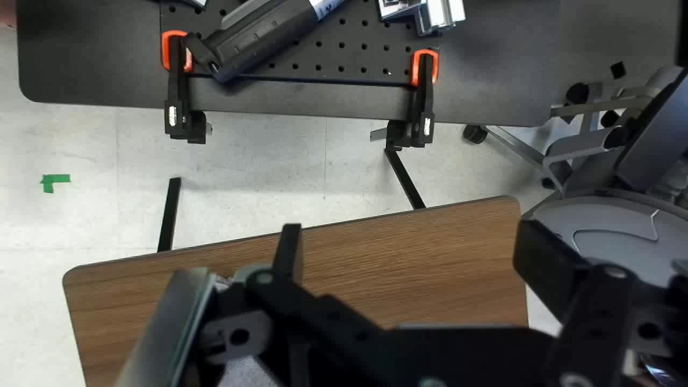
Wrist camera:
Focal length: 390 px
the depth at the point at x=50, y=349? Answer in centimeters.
Approximately 127.0 centimeters
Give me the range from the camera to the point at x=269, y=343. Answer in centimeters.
Approximately 10.7 centimeters
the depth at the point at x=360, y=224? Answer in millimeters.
Approximately 549 millimeters
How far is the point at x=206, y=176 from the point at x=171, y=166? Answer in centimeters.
Approximately 11.0 centimeters
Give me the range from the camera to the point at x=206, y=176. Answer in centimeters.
Approximately 129.0 centimeters
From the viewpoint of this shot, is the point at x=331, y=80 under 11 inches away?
Nope
